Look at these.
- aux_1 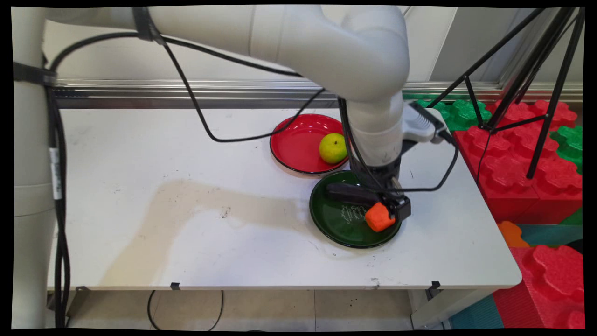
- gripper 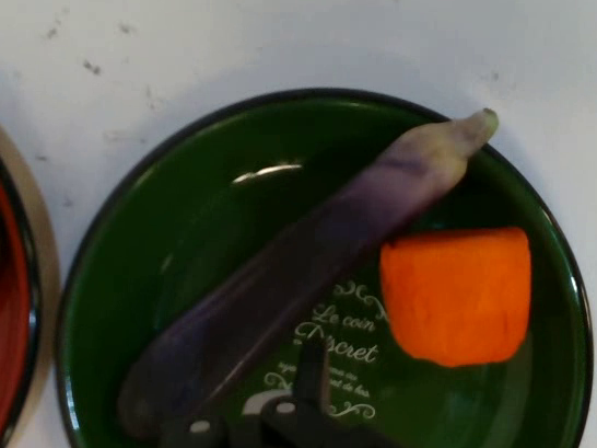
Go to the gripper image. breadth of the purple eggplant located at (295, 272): 3 cm
